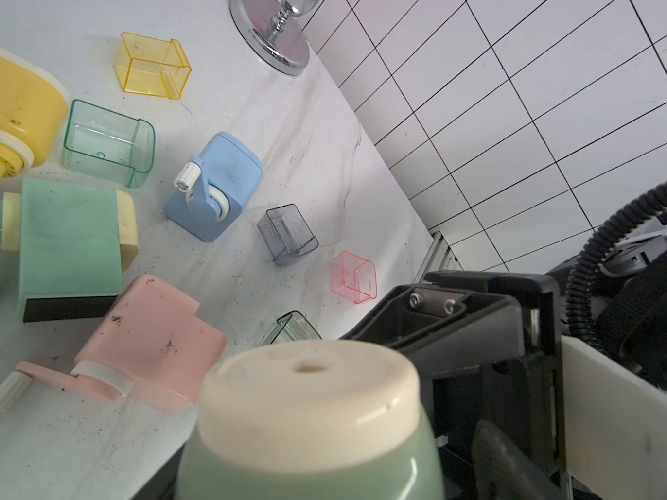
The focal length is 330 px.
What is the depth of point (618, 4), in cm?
46.8
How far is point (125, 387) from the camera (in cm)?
20.6
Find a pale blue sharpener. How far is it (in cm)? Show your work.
Location: (218, 180)
Edges: (183, 227), (245, 146)
Apparent size = √((245 − 183)² + (227 − 146)²) = 102 px
Actual size ≈ 9.3 cm
Distance from the camera = focal length × actual size / apparent size = 330 × 9.3 / 102 = 30.1 cm
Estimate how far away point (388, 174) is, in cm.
70.3
